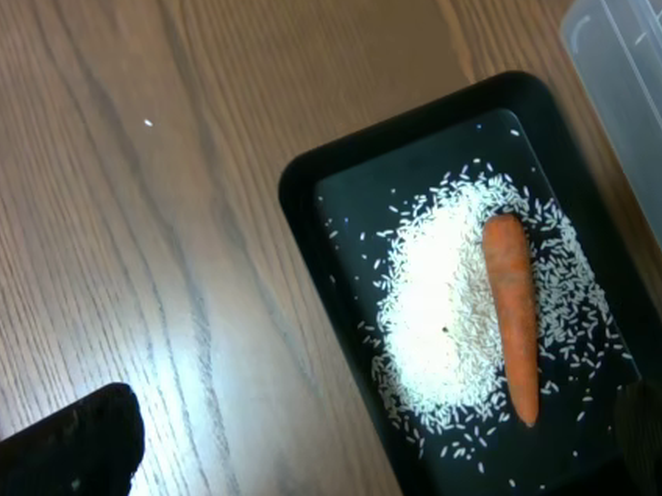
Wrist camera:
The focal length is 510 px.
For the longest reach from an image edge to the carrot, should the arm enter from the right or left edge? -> Left.
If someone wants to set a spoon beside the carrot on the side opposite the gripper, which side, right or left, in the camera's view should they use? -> Right.
